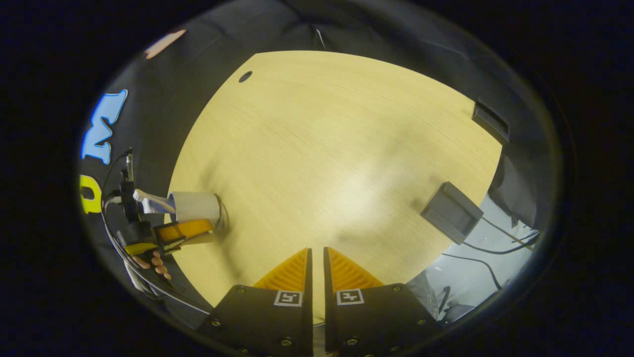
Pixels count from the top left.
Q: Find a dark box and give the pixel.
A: <451, 212>
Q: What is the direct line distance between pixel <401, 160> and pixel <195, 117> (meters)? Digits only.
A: 0.710
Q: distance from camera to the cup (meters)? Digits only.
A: 0.276
